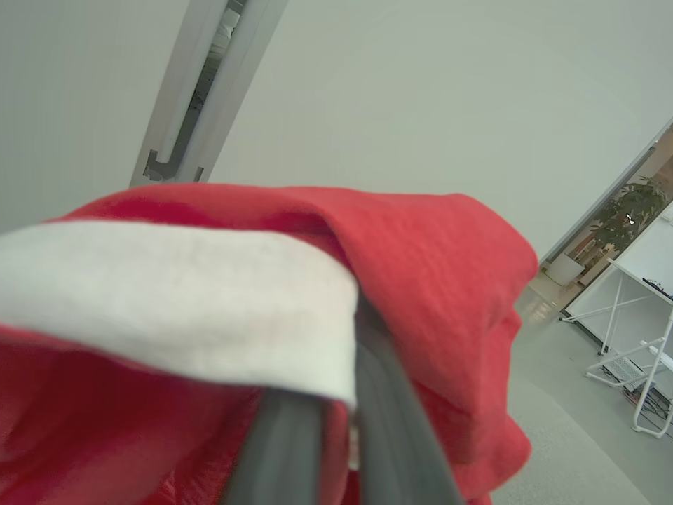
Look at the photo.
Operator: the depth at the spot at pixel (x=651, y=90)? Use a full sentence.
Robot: The range from the camera to the spot at pixel (x=651, y=90) is 69.6 centimetres.
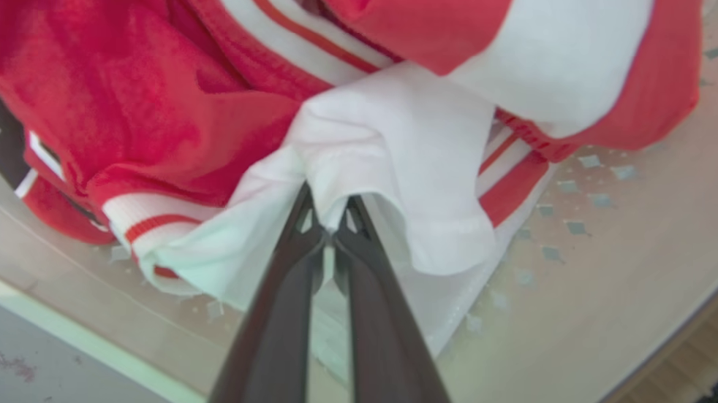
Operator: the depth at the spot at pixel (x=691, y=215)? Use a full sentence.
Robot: The range from the camera to the spot at pixel (x=691, y=215) is 10.6 centimetres.
